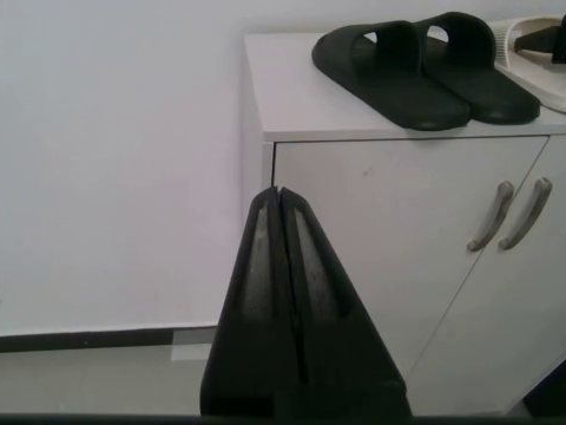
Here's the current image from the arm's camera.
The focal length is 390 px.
**Give me the range from the camera to the cabinet at <283, 90>.**
40.3 cm

**Depth of pixel <103, 233> minus depth of the black slippers at <420, 65>?**
31.5 cm

**Depth of pixel <117, 130> from the viewer?**
61.9 cm

**how far apart the black slippers at <420, 65> and the cabinet at <283, 90>**
15.3 cm

**What is the distance between the camera and pixel <438, 202>?**
42.9 cm

